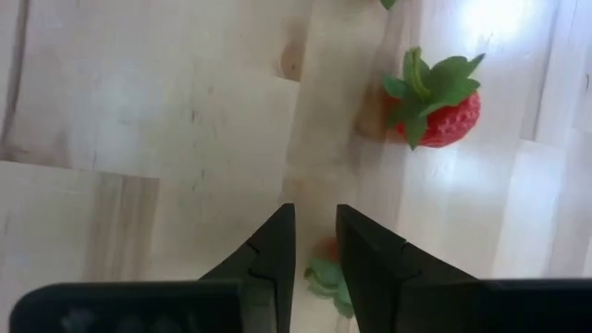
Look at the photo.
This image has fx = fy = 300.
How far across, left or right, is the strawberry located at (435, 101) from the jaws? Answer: Right: 3.9 cm.
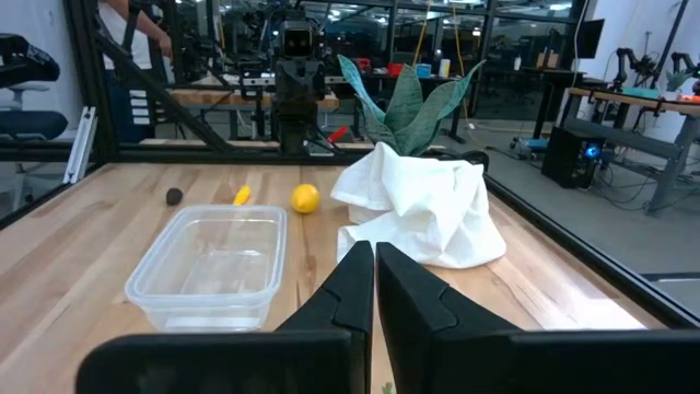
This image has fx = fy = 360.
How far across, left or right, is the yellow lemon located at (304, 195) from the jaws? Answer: Left: 7.5 cm.
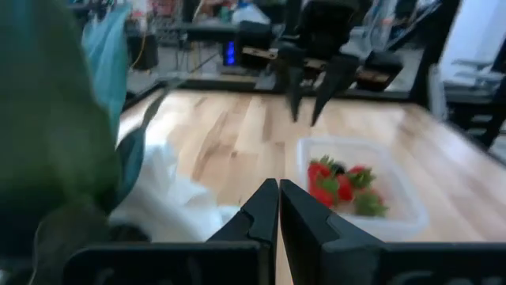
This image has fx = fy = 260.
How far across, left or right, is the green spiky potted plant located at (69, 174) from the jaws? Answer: Left: 9.0 cm.
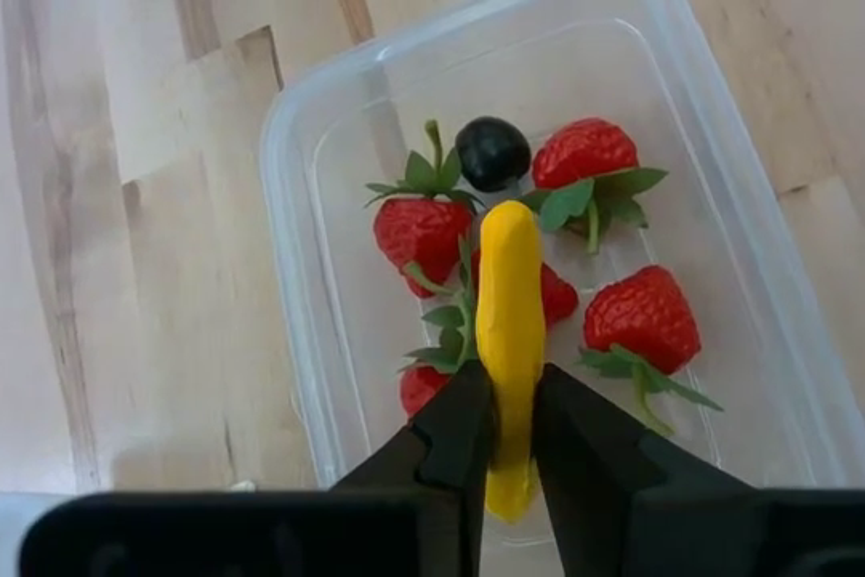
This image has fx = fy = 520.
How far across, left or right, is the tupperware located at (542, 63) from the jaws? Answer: Right: 2.6 cm.
